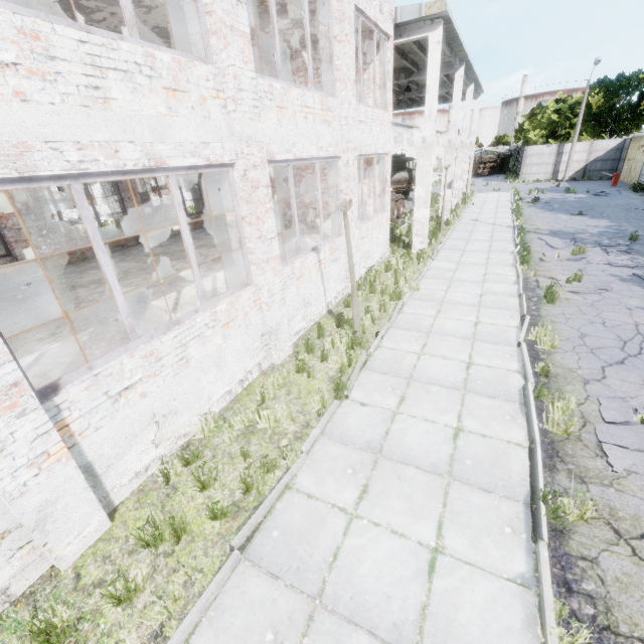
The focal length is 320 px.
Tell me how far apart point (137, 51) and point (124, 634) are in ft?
20.8

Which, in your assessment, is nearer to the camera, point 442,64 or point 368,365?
point 368,365

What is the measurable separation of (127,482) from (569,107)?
48.2 meters

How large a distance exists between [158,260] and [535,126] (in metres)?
51.4

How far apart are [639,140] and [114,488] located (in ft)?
144

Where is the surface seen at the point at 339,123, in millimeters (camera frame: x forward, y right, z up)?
(8578, 469, 5294)

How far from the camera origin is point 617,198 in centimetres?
2306

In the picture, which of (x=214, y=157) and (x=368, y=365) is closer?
(x=214, y=157)

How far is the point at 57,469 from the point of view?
139 inches

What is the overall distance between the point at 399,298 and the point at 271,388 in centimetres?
540

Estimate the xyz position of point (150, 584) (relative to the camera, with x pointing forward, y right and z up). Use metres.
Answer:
(3.55, -1.89, -2.89)

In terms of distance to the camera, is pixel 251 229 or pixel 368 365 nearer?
pixel 251 229

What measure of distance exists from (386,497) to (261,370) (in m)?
3.74

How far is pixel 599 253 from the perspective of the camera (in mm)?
12555

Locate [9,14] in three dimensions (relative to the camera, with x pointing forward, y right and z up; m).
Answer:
(2.84, -2.76, 2.71)

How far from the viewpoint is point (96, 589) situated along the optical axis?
355 cm

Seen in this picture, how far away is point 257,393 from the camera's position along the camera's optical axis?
6375mm

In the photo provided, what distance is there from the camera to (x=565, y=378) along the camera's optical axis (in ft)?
20.0

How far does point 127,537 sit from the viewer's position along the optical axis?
403cm

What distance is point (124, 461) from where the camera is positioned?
14.6ft

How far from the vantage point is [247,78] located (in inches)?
203

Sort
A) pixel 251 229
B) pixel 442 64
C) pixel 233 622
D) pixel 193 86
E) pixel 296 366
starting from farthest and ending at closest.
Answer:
pixel 442 64, pixel 296 366, pixel 251 229, pixel 193 86, pixel 233 622

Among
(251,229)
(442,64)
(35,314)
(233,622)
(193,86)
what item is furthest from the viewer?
(442,64)
